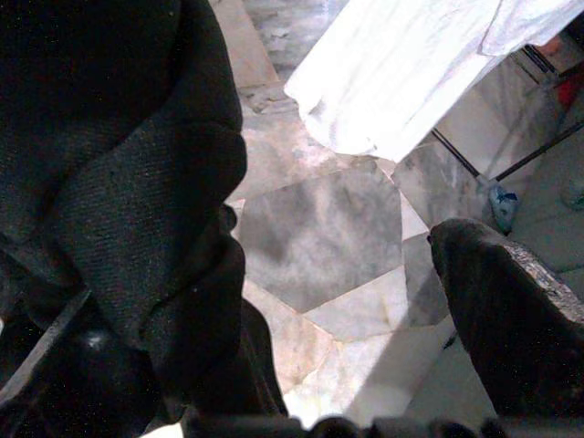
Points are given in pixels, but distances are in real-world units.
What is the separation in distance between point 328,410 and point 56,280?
0.831 meters

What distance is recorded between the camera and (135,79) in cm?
6.5

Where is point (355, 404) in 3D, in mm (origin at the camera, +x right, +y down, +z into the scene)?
(139, 418, 808)

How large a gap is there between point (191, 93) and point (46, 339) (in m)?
0.052

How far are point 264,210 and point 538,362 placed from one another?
0.838m

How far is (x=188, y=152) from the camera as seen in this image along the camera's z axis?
0.064m

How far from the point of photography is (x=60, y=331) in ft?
0.220

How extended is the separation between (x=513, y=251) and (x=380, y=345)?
2.858 feet

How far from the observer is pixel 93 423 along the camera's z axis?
65mm

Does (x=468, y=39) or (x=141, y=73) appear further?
(x=468, y=39)

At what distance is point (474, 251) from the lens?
8.2cm

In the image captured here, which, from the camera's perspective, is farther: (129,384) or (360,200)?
(360,200)

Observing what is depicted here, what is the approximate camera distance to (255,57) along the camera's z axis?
1.030 meters

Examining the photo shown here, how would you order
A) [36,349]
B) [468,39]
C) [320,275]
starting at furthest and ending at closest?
1. [320,275]
2. [468,39]
3. [36,349]

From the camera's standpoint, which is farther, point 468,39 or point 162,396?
point 468,39

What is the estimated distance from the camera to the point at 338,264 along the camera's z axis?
91.0cm

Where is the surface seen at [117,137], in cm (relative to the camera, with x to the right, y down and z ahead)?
(-2.9, -1.3, 6.1)

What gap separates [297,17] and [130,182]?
4.022 feet

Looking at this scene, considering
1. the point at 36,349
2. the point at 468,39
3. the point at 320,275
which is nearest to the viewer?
the point at 36,349

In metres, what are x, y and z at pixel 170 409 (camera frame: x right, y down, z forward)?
(-0.023, 0.036, 0.068)

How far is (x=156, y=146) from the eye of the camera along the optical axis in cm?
6.1

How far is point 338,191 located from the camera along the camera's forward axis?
0.979 m
